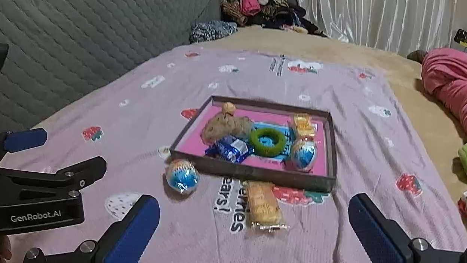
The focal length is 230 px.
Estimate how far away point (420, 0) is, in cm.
192.9
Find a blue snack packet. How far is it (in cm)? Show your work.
Pixel: (231, 149)
Endpoints: (213, 143), (251, 154)
Size in the image = sqrt((251 - 213)^2 + (154 - 143)^2) = 40 px
Physical size ≈ 7.4 cm
Depth = focal length * physical size / size in the image = 230 * 7.4 / 40 = 42.5 cm
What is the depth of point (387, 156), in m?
0.441
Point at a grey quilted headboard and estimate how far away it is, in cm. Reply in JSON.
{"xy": [80, 15], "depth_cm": 56.4}
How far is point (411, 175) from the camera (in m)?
0.391
